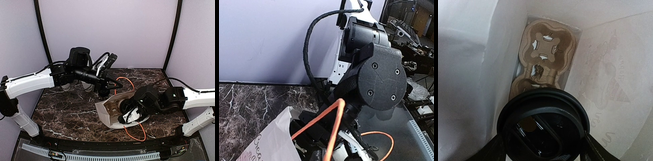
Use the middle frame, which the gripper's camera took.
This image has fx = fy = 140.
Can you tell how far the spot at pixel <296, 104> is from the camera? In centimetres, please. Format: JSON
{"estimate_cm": 57.3}

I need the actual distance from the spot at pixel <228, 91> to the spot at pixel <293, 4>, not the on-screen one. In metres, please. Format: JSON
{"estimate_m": 0.488}

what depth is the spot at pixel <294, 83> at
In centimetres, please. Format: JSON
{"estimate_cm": 75.0}

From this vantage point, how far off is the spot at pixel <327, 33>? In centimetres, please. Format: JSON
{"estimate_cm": 61.9}

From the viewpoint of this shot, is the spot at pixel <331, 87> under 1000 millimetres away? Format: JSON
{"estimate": true}

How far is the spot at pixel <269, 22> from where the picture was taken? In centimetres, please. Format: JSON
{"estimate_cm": 52.5}

